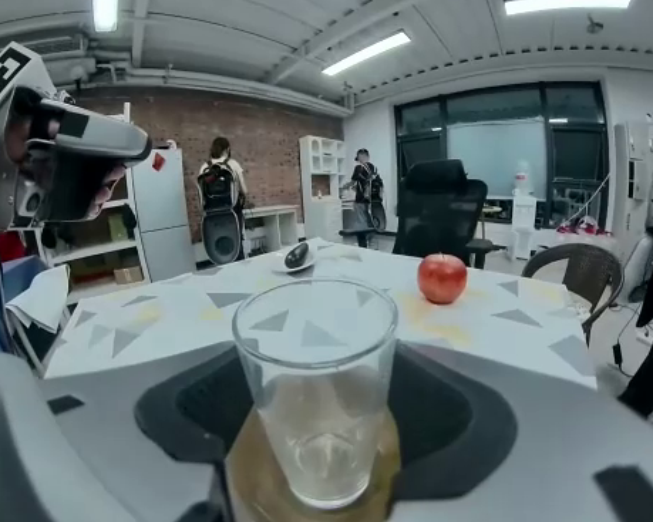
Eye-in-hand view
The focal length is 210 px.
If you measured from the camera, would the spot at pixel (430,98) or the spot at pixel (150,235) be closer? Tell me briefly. The spot at pixel (150,235).
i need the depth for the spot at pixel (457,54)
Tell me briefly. Maybe 6.5 feet.
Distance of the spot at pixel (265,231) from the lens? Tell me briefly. Around 10.9 feet.
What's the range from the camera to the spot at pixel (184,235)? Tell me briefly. 6.9 feet.
